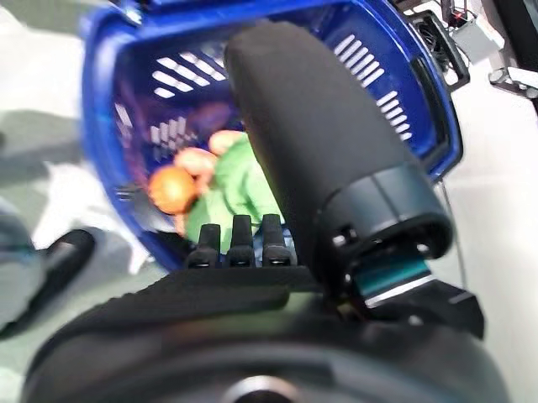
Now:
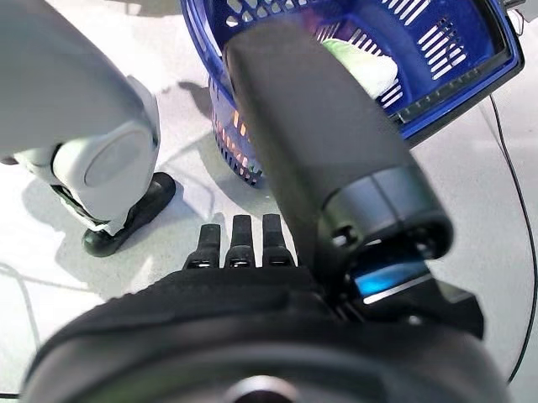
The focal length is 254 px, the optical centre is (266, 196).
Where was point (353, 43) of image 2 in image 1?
hidden
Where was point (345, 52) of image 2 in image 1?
hidden
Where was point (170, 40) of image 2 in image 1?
hidden
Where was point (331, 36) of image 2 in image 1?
hidden
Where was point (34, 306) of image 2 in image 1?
out of view
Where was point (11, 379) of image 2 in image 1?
out of view
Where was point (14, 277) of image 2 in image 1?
out of view
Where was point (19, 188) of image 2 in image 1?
out of view
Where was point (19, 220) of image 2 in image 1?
out of view
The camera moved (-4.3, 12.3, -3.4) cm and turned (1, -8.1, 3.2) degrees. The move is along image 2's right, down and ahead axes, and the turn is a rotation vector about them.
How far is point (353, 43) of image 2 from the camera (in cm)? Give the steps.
Same point in image 1: hidden, so can't triangulate
Depth by eye ≈ 56.3 cm
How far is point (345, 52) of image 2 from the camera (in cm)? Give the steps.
Same point in image 1: hidden, so can't triangulate
Depth by eye ≈ 42.8 cm
